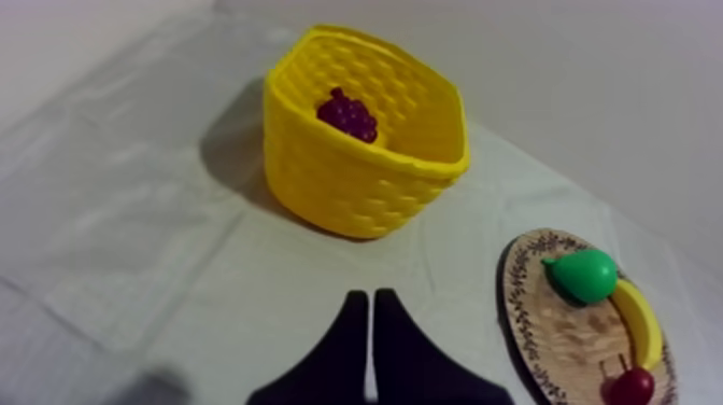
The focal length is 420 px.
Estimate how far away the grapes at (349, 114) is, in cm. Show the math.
Physical size ≈ 6.5 cm
Edges: (327, 101), (377, 131)
Size in the image = √((377 − 327)² + (131 − 101)²) = 58 px
Distance = focal length × physical size ÷ size in the image = 420 × 6.5 ÷ 58 = 47.1 cm
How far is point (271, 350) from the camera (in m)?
0.288
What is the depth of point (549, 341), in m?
0.380
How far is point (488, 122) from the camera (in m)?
0.672
